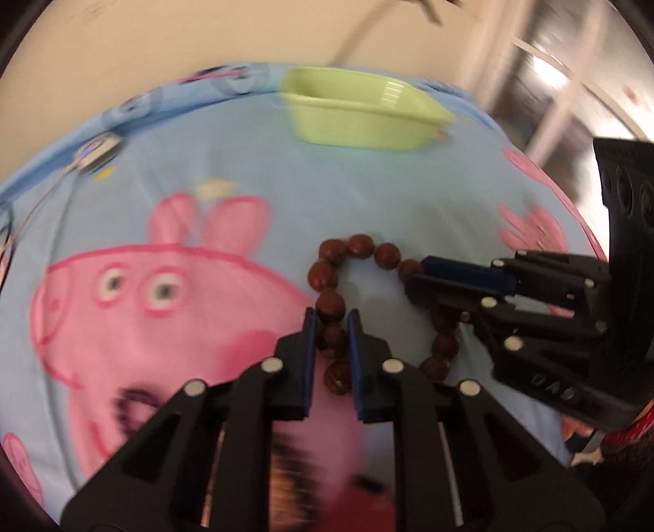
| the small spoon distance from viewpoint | Not visible |
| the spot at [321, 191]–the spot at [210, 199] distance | 8.5 cm |
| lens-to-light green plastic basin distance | 20.2 cm |
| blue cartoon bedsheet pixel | [254, 172] |
